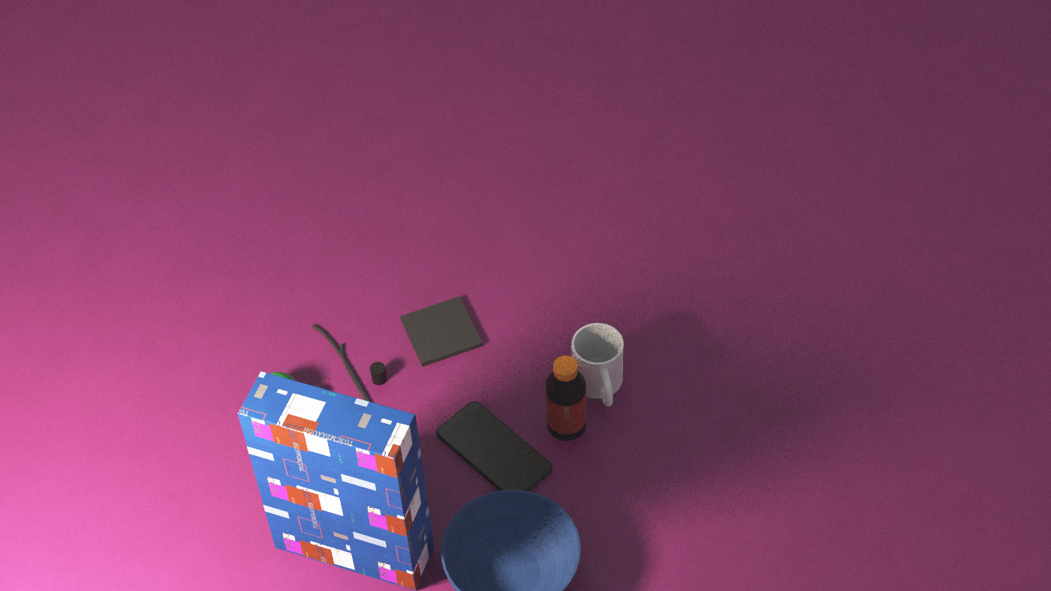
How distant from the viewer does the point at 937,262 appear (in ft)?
7.814

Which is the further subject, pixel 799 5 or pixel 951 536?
pixel 799 5

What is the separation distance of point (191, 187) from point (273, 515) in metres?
0.638

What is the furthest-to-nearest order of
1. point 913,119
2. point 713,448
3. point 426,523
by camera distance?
point 913,119 → point 713,448 → point 426,523

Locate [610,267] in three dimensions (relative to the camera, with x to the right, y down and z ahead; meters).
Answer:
(0.117, -0.039, 2.393)

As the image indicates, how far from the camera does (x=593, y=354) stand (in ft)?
7.502

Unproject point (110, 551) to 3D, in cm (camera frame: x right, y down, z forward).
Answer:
(-50.9, 31.5, 213.6)

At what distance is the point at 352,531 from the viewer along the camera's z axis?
2026mm

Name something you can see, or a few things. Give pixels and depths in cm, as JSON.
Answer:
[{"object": "box", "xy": [339, 478], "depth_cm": 193.9}]

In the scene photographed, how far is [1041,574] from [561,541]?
575mm

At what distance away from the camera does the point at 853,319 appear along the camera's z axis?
232.4cm

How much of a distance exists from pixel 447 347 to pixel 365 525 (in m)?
0.369

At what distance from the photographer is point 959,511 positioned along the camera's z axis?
213.5 cm

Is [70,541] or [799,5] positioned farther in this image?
[799,5]

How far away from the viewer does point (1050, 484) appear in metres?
2.156

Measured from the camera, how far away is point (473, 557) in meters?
2.104

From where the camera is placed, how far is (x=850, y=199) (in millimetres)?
2457

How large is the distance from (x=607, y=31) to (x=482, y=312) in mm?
576
